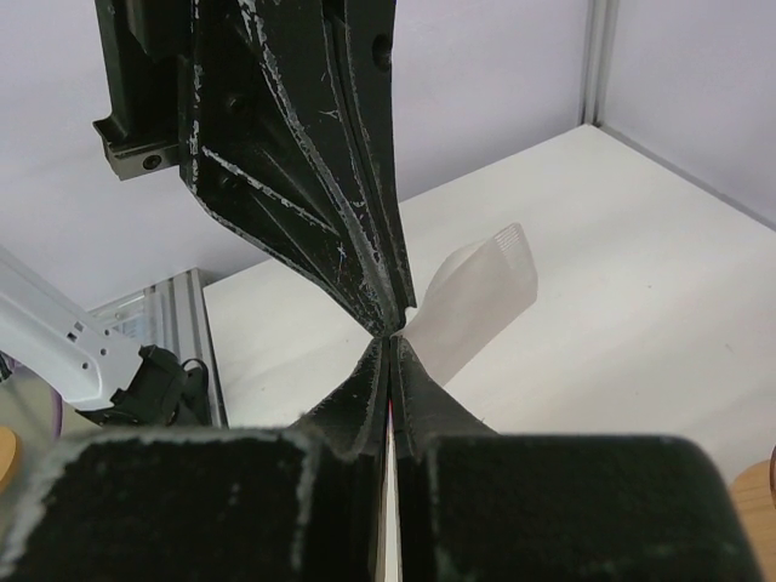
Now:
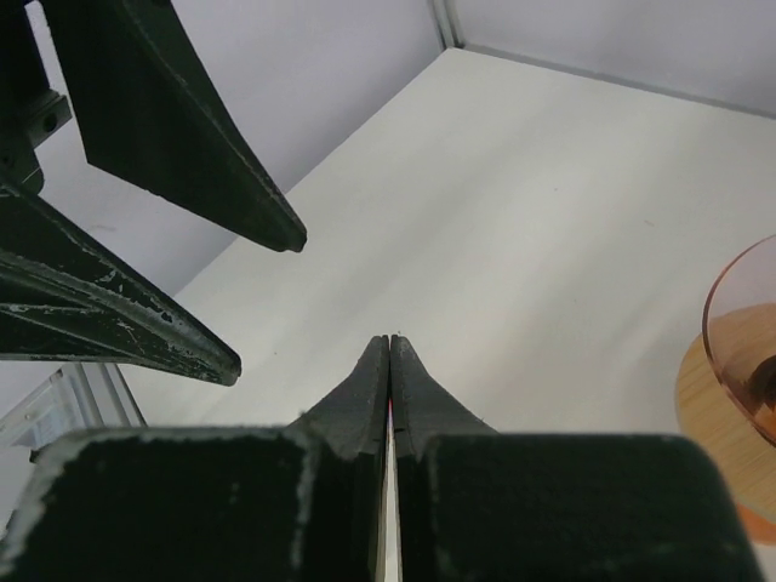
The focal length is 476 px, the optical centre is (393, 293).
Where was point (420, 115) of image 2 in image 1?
[540, 175]
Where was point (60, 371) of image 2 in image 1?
[153, 287]
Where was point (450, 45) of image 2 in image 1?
[588, 121]
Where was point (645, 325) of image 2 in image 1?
[695, 438]
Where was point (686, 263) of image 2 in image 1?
[753, 397]
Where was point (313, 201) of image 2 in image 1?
[420, 219]
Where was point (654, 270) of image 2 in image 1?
[719, 392]
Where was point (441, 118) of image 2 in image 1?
[560, 185]
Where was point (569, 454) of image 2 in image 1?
on the gripper
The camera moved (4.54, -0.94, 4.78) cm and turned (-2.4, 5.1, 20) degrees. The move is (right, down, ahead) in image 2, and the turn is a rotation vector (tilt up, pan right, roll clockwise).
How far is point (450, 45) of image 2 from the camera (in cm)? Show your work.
Match in image 1: (588, 121)
Lens distortion: small
With the camera's turn undone = (588, 121) rotated by (2.4, -5.1, -20) degrees = (472, 54)
Disparity in x = 472 - 450 = 22 px
Pixels from centre = 472 - 393 = 79 px
Depth = (focal length × move right - pixels from centre × move ahead) / disparity = (476 × 4.54 - 79 × 4.78) / 22 = (2161.04 - 377.62) / 22 = 1783.42 / 22 = 81.1 cm
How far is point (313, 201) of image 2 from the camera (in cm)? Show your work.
Match in image 1: (420, 219)
Lens distortion: small
With the camera's turn undone = (420, 219) rotated by (2.4, -5.1, -20) degrees = (348, 201)
Disparity in x = 348 - 313 = 35 px
Pixels from centre = 348 - 393 = -45 px
Depth = (focal length × move right - pixels from centre × move ahead) / disparity = (476 × 4.54 - (-45) × 4.78) / 35 = (2161.04 - (-215.1)) / 35 = 2376.14 / 35 = 67.9 cm
